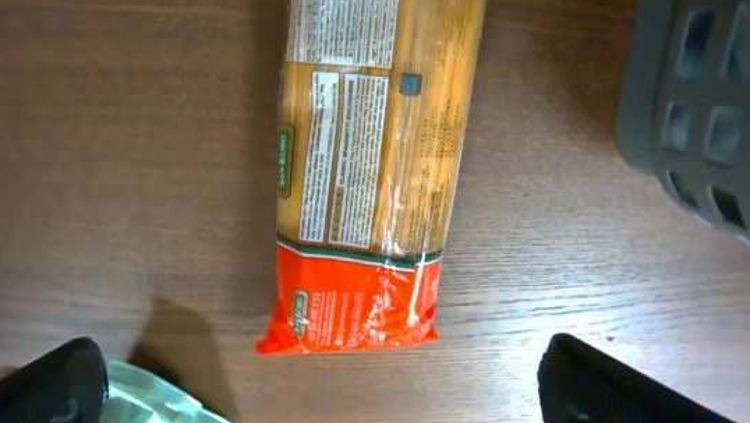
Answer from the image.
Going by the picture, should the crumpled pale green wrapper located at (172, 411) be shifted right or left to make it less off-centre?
right

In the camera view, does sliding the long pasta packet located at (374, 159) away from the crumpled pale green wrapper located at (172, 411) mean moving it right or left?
right

